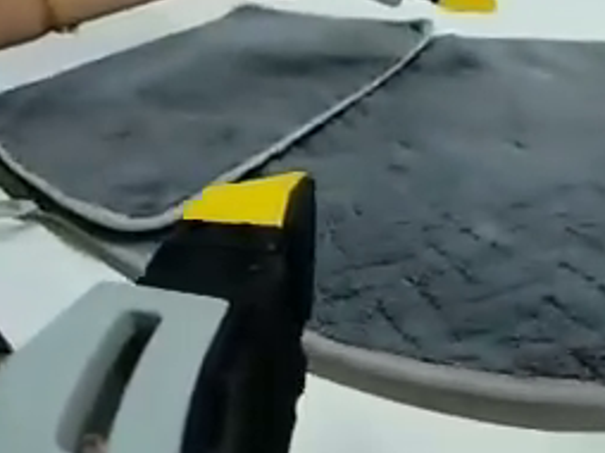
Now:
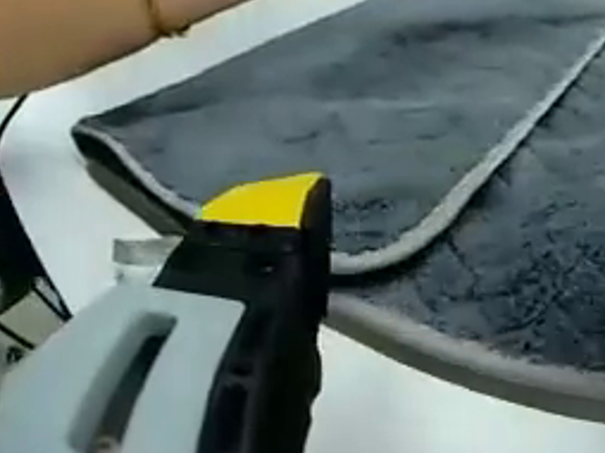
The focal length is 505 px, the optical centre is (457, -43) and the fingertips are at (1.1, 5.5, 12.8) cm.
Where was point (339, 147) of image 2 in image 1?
[144, 148]
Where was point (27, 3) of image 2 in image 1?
out of view
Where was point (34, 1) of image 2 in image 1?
out of view
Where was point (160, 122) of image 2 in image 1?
[20, 113]
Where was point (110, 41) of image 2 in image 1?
[7, 29]
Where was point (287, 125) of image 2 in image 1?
[109, 125]
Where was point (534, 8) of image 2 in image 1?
[339, 46]
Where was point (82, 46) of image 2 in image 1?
out of view
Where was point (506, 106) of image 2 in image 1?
[275, 128]
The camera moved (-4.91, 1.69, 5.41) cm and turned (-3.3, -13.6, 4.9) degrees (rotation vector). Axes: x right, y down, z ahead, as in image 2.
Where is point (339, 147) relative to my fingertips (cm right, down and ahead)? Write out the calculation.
Same point in image 1: (144, 148)
Lens distortion: too large to triangulate
Depth by eye: about 18.9 cm
Right of the camera: about -4.7 cm
Down from the camera: about 7.6 cm
From the fingertips = (right, down, depth) - fingertips = (-4.7, 7.6, 18.9) - (1.1, 5.5, 12.8) = (-5.8, 2.1, 6.1) cm
Would closing now pinch that exact spot? no
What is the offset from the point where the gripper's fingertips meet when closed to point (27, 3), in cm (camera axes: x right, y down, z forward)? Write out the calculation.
Same point in image 1: out of view, so can't triangulate
Depth by eye: about 19.8 cm
Right of the camera: about -23.3 cm
Down from the camera: about 2.5 cm
From the fingertips = (right, down, depth) - fingertips = (-23.3, 2.5, 19.8) - (1.1, 5.5, 12.8) = (-24.4, -3.0, 7.0) cm
Would closing now pinch that exact spot? no
